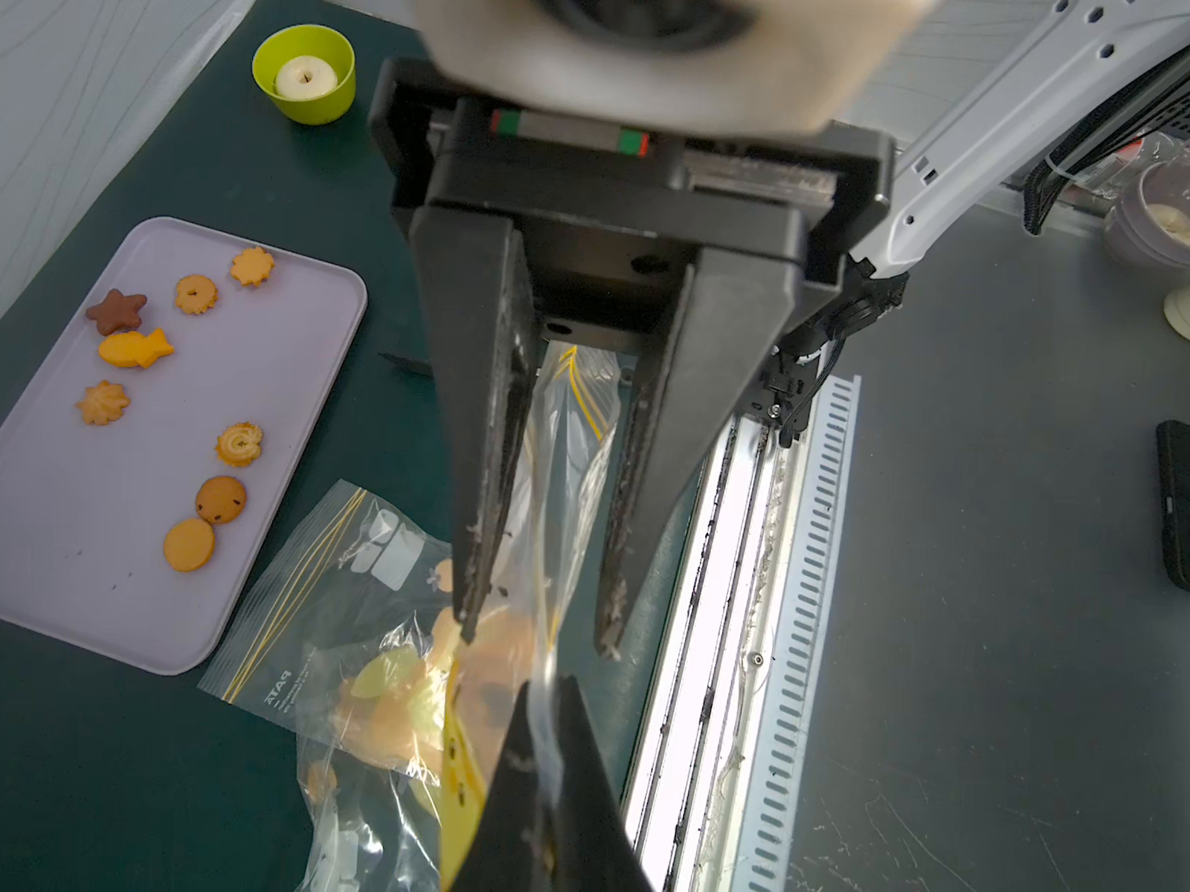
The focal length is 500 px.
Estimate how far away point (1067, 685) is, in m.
0.433
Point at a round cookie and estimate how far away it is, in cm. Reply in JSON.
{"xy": [190, 543], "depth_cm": 44.1}
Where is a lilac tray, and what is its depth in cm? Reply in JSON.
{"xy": [45, 543], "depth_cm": 44.0}
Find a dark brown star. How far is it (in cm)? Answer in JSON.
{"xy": [115, 314], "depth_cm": 49.5}
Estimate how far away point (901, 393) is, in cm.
51.5
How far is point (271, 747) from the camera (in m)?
0.400
